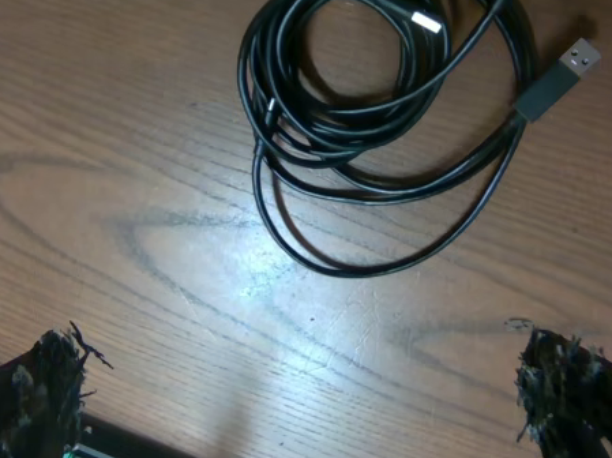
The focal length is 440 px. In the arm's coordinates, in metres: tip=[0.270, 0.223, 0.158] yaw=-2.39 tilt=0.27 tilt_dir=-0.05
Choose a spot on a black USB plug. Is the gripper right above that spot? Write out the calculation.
Black USB plug: pixel (581, 57)
Going straight down, the gripper lands at: (347, 208)
Error right in the picture ~ 0.104 m
Error up in the picture ~ 0.079 m
Picture right, in the arm's axes = (cos(yaw), sin(yaw)) = (cos(-2.39), sin(-2.39)) = (-0.731, -0.683)
Picture up, in the arm's axes = (-sin(yaw), cos(yaw)) = (0.683, -0.731)
Move = error right * picture right + error up * picture up = 0.104 * (-0.731, -0.683) + 0.079 * (0.683, -0.731) = (-0.022, -0.129) m
Target = tip + move = (0.270, 0.223) + (-0.022, -0.129) = (0.248, 0.094) m
Distance to move = sqrt((-0.022)**2 + (-0.129)**2) = 0.131 m
Lined up (within 0.02 m)? 0.131 >= 0.02, so no
